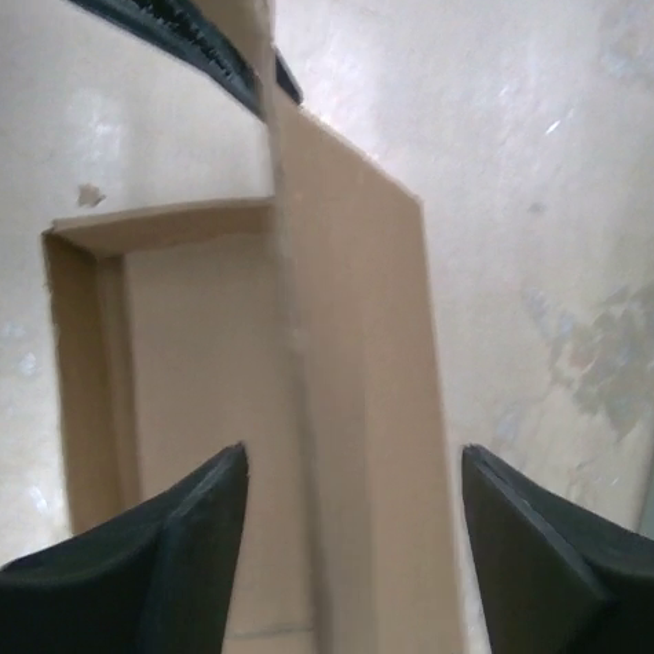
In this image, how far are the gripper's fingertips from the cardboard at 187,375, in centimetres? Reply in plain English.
Right now, the cardboard at 187,375 is 25.0 cm from the gripper tips.
